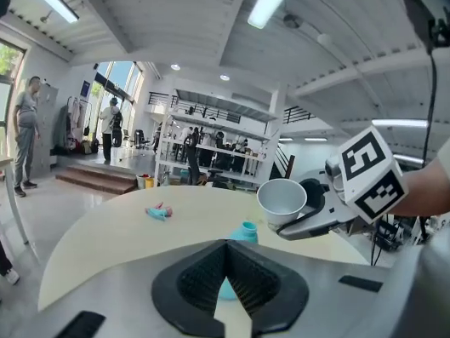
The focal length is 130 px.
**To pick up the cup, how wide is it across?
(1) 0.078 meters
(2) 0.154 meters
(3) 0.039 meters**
(1) 0.078 meters

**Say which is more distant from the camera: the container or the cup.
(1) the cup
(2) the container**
(1) the cup

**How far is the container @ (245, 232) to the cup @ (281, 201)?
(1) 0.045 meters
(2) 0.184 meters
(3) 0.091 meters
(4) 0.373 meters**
(3) 0.091 meters

